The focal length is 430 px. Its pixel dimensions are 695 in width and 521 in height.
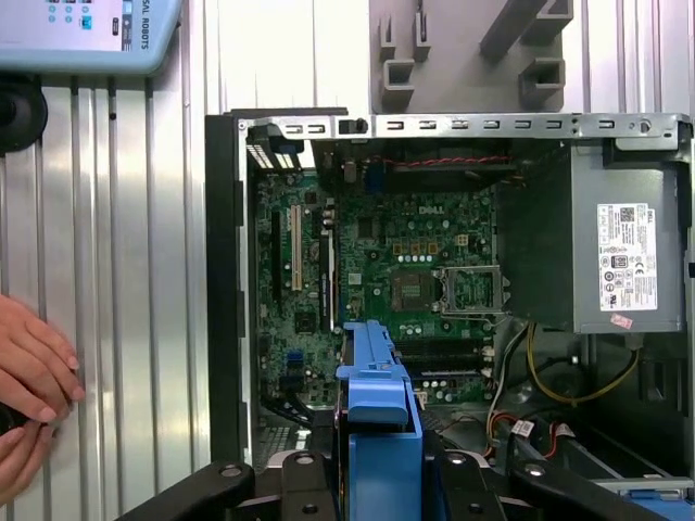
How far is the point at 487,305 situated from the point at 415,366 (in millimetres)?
97

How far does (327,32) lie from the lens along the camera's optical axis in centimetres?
46.8

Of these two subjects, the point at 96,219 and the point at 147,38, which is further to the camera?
the point at 96,219

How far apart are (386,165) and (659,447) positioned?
30.9 centimetres

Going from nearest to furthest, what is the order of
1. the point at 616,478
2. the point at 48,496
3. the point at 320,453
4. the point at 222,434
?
the point at 320,453 → the point at 222,434 → the point at 616,478 → the point at 48,496

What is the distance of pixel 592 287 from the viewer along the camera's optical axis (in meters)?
0.309

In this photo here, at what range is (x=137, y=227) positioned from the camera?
0.464 metres

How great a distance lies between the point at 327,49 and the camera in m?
0.468

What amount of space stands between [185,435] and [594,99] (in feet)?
1.904

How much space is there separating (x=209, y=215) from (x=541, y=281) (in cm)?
26.8

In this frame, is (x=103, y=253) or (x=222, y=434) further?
(x=103, y=253)

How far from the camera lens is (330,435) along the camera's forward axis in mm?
130

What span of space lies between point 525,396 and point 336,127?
0.344 m

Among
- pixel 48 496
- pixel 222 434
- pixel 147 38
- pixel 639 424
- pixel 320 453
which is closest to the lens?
pixel 320 453

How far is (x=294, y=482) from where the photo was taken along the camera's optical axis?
99 mm

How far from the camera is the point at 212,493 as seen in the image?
0.319 feet

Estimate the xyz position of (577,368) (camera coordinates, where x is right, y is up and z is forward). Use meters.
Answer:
(0.249, -0.110, 0.458)

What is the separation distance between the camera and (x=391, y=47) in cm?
44.0

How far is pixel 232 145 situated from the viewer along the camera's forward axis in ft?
0.954

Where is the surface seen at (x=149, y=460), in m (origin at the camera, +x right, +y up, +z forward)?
(-0.212, -0.212, 0.462)

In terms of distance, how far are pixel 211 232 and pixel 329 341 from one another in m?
0.200

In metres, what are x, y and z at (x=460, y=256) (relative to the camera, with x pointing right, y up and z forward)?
(0.120, 0.009, 0.447)

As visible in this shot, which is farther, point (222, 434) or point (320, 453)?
point (222, 434)
